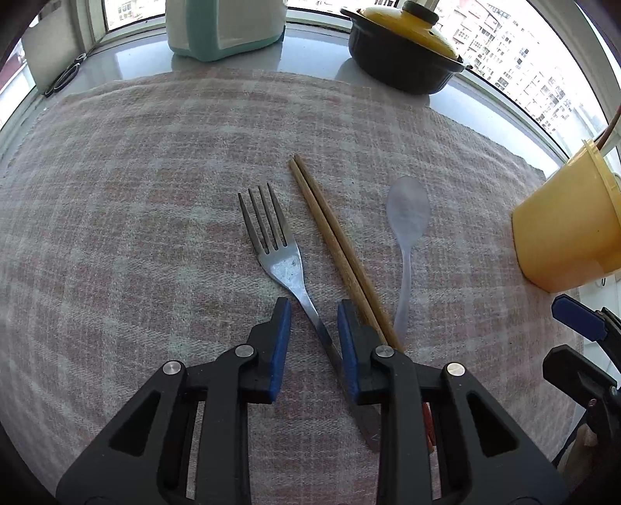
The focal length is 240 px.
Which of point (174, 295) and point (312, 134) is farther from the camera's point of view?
point (312, 134)

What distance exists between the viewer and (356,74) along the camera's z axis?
0.791 feet

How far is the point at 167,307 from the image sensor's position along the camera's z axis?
11.3 centimetres

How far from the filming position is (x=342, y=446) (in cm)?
10.1

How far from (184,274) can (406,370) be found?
0.392 ft

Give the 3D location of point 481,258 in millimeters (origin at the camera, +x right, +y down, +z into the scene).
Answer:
(146, 11, 168)

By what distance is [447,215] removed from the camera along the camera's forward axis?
176mm

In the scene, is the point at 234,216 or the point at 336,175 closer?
the point at 234,216

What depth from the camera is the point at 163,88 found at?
0.174 m

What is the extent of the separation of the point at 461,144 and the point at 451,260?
16.1 centimetres

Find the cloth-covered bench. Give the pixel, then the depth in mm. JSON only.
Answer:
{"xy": [117, 233], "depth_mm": 119}

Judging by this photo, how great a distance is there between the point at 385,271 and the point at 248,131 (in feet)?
0.471

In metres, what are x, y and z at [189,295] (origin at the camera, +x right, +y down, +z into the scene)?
(-0.067, 0.027, 0.118)

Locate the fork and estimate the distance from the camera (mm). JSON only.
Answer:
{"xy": [285, 272], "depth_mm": 133}

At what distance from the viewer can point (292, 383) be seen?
0.368ft

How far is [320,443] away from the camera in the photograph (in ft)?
0.329

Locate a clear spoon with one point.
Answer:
[408, 233]

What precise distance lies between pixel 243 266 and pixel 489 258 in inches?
7.91

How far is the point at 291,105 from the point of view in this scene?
0.187m
